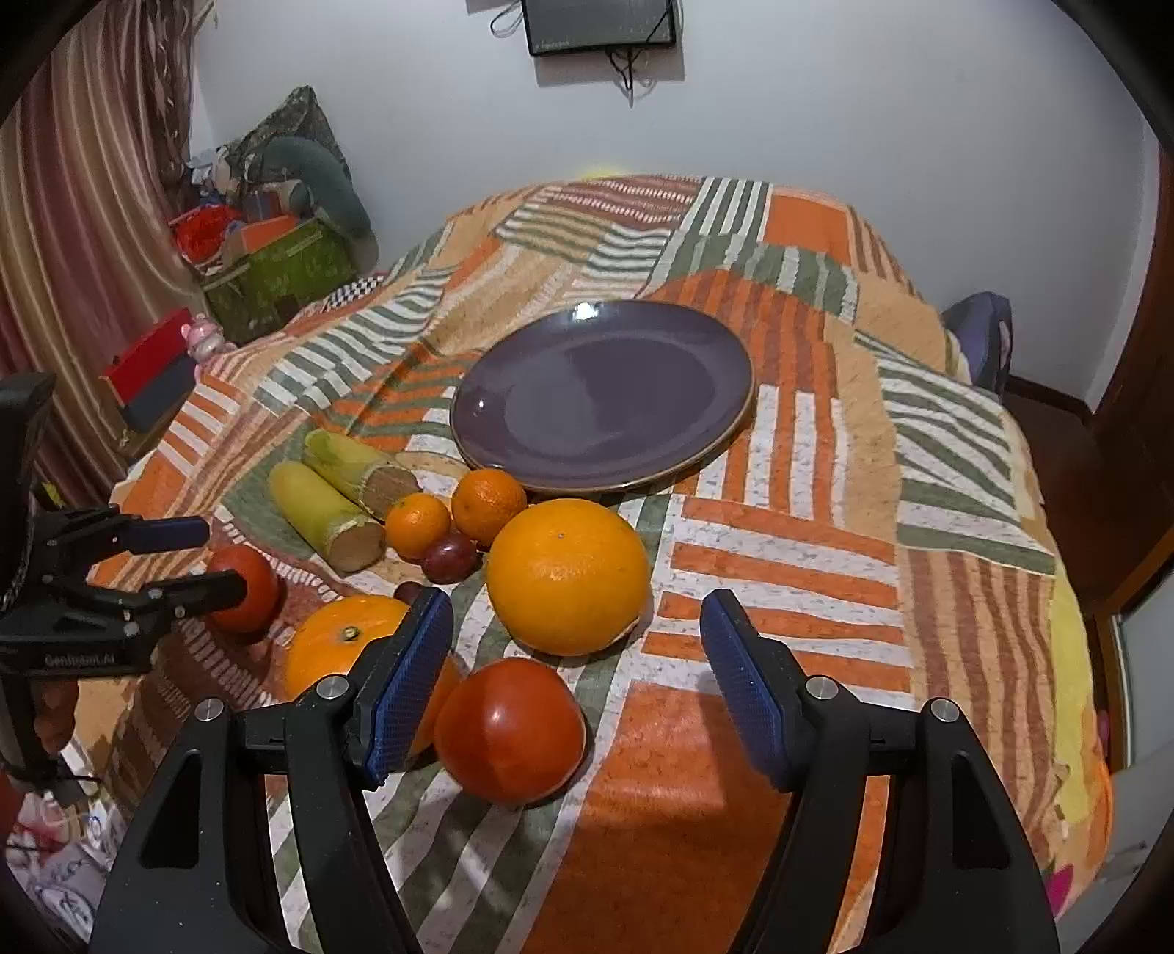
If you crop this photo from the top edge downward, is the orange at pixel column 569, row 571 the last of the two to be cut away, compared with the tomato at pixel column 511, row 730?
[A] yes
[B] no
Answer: B
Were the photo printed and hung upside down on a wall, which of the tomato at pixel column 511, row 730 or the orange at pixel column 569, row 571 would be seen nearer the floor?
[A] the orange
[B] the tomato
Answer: A
